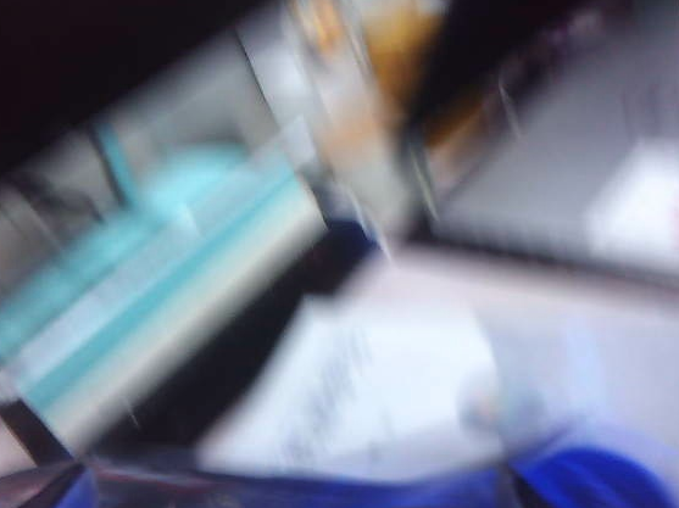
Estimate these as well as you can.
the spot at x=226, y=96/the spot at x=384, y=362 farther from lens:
The spot at x=226, y=96.
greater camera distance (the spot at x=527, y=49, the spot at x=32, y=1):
The spot at x=32, y=1.
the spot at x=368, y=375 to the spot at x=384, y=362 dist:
1.4 cm.
